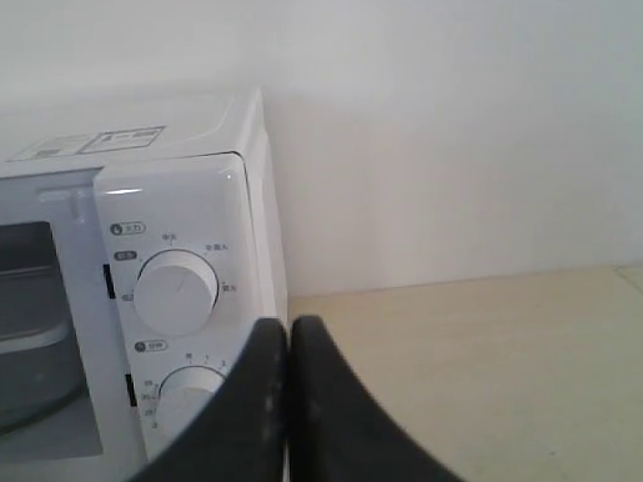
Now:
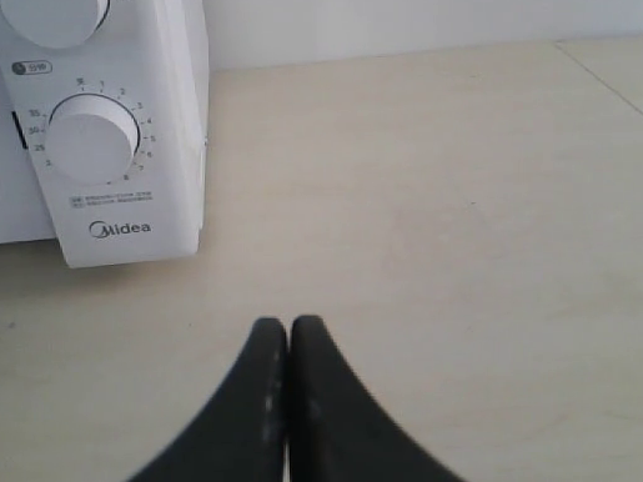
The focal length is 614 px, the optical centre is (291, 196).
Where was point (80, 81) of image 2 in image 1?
[189, 356]
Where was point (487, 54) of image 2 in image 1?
[548, 278]
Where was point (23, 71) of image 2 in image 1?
[143, 349]
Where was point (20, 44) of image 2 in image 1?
[146, 330]
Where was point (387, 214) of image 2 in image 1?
[466, 461]
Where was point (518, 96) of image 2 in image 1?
[585, 326]
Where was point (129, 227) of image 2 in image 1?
out of view
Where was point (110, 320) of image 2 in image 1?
out of view
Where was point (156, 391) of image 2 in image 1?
out of view
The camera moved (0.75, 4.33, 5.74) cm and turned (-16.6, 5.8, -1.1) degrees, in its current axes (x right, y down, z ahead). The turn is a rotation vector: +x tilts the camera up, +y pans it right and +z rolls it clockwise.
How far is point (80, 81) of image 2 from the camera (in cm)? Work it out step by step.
Same point in image 1: (189, 356)
Lens distortion: small
With the camera's turn undone = (189, 356) rotated by (16.6, -5.8, 1.1) degrees = (126, 173)
Disparity in y = 173 - 81 = 92 px
Pixels from centre = 173 - 196 = -23 px
Depth = (focal length * move down - pixels from centre * move ahead) / disparity = (614 * 4.33 - (-23) * 5.74) / 92 = (2658.62 - (-132.02)) / 92 = 2790.64 / 92 = 30.3 cm
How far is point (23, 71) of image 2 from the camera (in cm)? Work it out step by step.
Same point in image 1: (143, 349)
Lens distortion: small
With the camera's turn undone = (143, 349) rotated by (16.6, -5.8, 1.1) degrees = (79, 166)
Disparity in y = 166 - 71 = 95 px
Pixels from centre = 166 - 196 = -30 px
Depth = (focal length * move down - pixels from centre * move ahead) / disparity = (614 * 4.33 - (-30) * 5.74) / 95 = (2658.62 - (-172.2)) / 95 = 2830.82 / 95 = 29.8 cm
